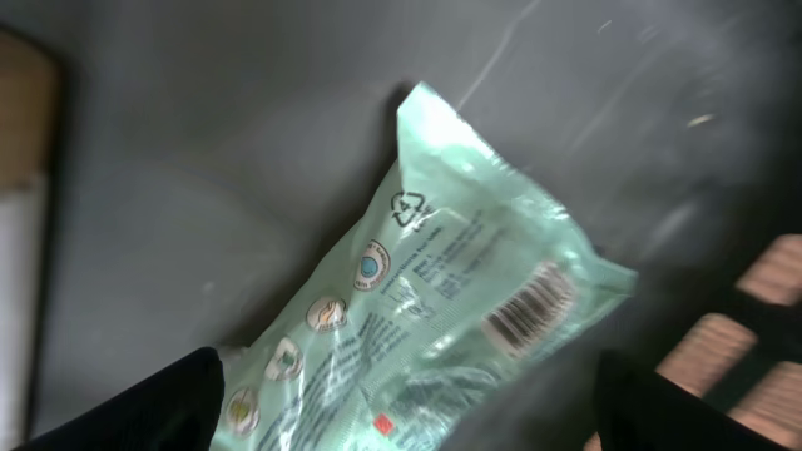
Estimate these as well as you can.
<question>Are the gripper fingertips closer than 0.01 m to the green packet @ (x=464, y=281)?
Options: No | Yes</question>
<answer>No</answer>
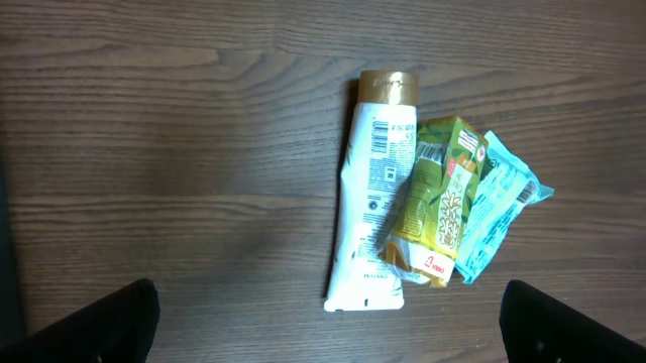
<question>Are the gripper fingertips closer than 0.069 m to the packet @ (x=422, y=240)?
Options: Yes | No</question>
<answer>No</answer>
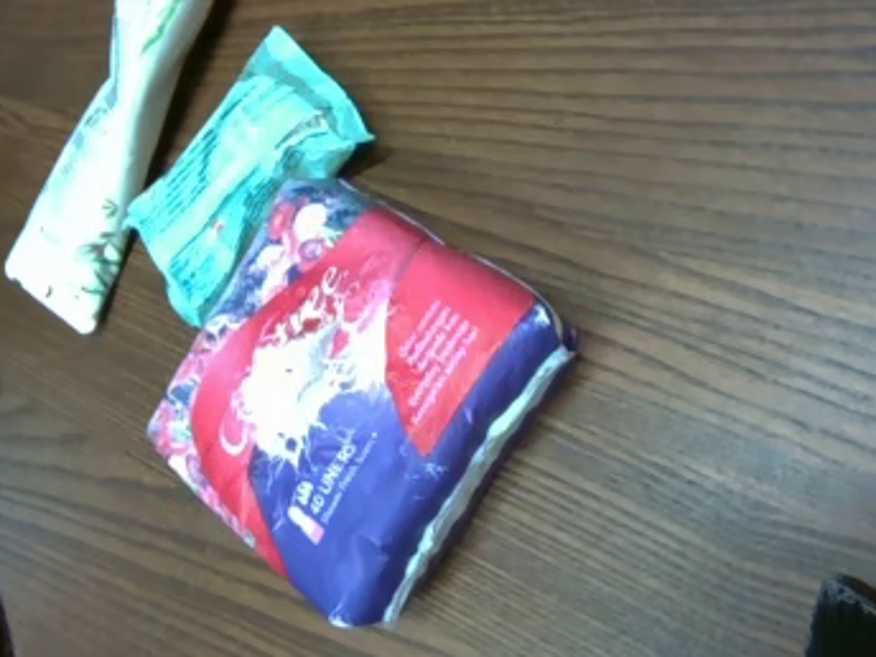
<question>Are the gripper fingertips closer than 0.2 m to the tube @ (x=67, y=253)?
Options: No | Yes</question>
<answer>No</answer>
